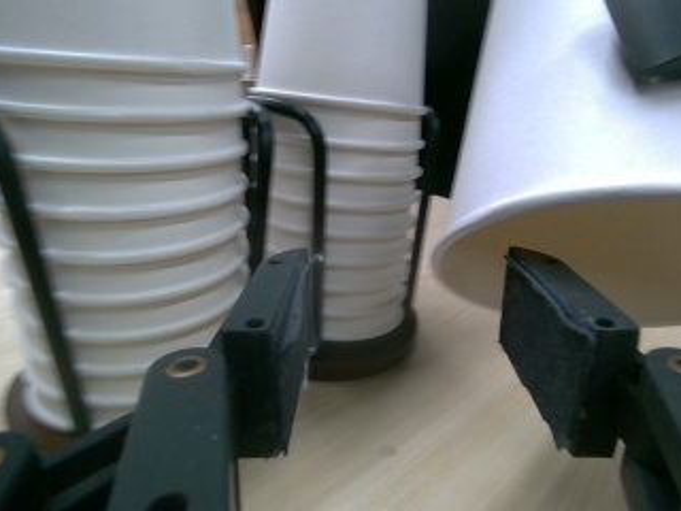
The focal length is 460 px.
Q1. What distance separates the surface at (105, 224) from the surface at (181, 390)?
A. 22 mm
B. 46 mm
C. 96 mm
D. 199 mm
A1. C. 96 mm

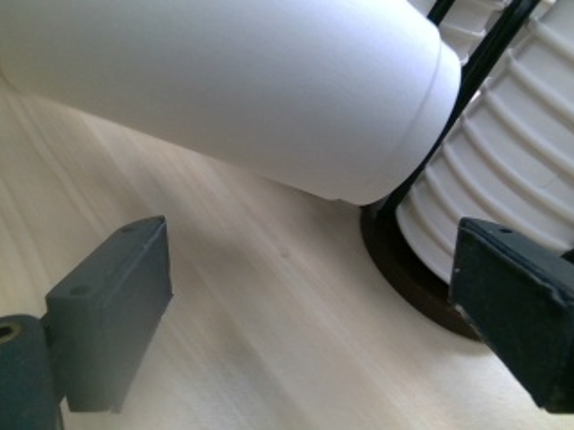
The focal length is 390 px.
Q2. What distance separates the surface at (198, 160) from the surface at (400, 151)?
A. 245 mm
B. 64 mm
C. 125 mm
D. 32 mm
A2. C. 125 mm

